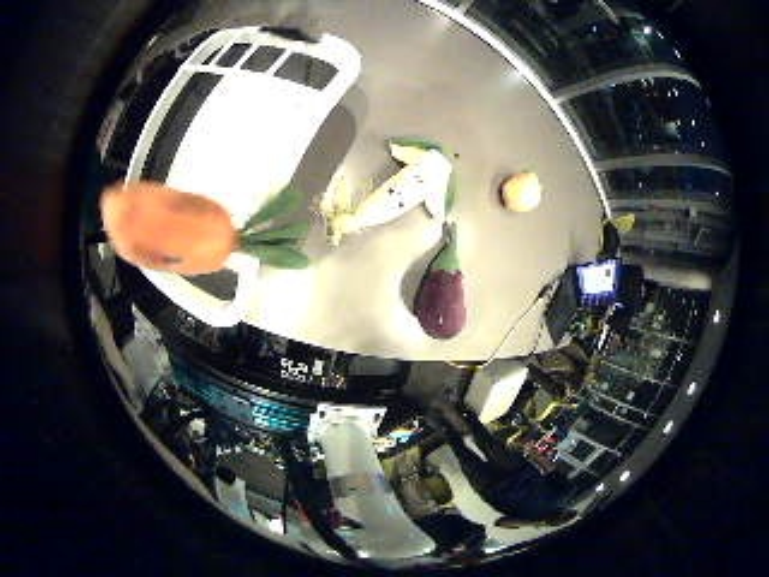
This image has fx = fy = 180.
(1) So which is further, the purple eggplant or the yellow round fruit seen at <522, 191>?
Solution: The yellow round fruit.
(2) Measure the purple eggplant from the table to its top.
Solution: 8.5 cm.
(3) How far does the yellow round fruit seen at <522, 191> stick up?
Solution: 8.1 cm.
